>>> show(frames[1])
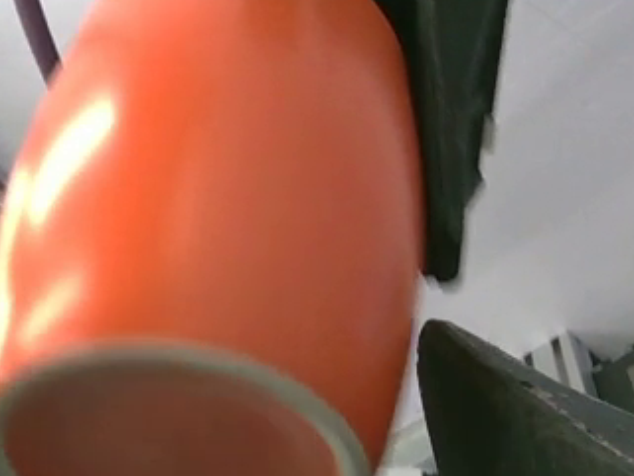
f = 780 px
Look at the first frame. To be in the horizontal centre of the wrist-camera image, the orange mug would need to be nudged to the right.
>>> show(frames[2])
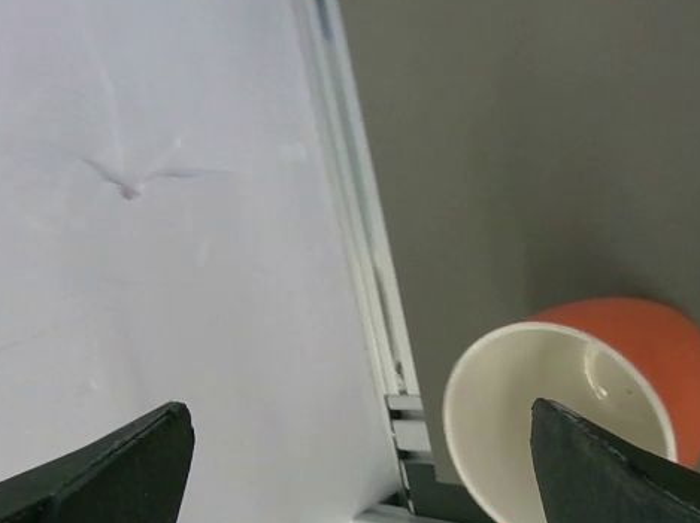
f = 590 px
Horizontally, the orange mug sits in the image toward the right.
